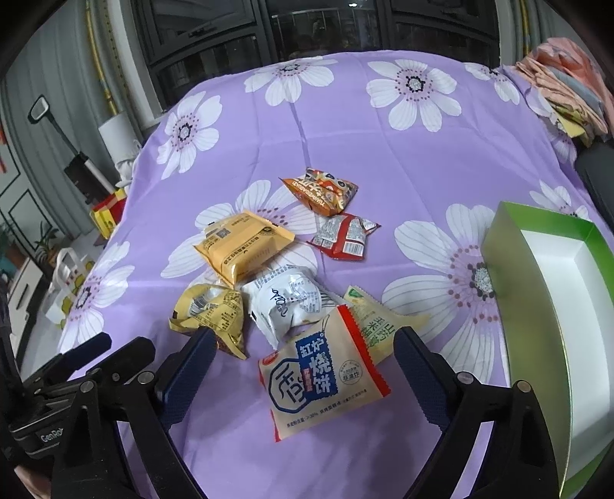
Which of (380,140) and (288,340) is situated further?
(380,140)

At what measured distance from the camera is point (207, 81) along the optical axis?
516 millimetres

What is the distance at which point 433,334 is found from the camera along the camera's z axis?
0.178 m

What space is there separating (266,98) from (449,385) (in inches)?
23.50

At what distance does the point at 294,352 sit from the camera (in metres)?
0.164

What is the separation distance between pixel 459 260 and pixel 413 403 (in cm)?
16.1

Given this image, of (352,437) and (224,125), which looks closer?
(352,437)

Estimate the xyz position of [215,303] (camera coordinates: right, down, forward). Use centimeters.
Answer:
(-7.7, 3.5, 19.2)

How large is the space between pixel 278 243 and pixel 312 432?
18.7 cm

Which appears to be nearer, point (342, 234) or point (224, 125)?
point (342, 234)

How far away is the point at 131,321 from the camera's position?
9.40 inches

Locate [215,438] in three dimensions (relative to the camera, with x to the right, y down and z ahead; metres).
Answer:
(-0.075, 0.146, 0.146)

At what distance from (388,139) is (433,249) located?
29.7cm

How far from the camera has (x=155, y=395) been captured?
0.056m

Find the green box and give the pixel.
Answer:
(510,276)

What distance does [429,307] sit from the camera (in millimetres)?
195

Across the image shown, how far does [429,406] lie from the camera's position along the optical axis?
0.213 feet

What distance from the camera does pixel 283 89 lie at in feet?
1.455

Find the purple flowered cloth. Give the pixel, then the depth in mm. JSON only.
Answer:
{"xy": [403, 153], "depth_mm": 381}
